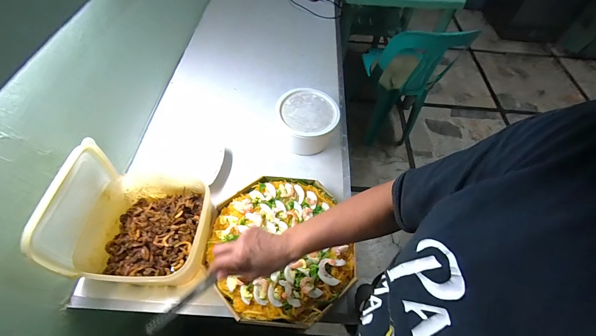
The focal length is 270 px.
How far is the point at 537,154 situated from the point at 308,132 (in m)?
0.484

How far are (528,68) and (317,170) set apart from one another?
2270mm

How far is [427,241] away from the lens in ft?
0.814

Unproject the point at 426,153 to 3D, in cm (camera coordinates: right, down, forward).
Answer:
(77.5, -9.0, 162.5)

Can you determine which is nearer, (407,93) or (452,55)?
(407,93)

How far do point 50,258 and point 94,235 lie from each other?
9.5cm

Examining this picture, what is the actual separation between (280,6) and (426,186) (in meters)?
1.191

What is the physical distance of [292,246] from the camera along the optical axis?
41.8 cm

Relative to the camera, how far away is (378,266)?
124.8 cm

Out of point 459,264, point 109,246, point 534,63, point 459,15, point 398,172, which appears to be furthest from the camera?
point 459,15

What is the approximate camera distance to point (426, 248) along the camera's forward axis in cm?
24.6

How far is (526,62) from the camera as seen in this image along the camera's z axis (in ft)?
6.816

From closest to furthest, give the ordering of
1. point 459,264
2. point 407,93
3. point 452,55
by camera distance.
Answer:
point 459,264 < point 407,93 < point 452,55

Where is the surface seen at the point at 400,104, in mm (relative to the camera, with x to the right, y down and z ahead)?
(655, -406, 1712)

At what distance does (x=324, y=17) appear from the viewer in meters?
1.133

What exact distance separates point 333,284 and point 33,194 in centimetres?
53.6

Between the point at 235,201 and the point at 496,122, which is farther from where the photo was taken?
the point at 496,122

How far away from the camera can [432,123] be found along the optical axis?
5.663 ft

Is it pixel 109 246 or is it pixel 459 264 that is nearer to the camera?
pixel 459 264

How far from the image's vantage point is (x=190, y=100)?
2.786 ft

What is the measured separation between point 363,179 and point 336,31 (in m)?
0.730

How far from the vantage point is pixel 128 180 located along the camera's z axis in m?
0.586

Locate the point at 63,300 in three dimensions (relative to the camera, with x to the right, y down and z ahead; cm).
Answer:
(-43.4, 24.4, 49.8)
